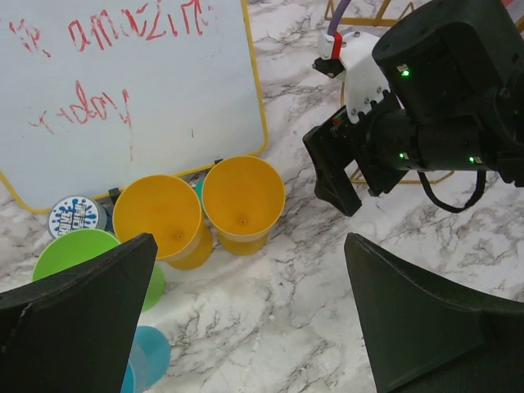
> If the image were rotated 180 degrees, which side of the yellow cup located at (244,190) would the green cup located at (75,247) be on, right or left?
right
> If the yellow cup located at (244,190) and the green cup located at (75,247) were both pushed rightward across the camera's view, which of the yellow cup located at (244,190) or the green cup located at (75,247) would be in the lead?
the yellow cup
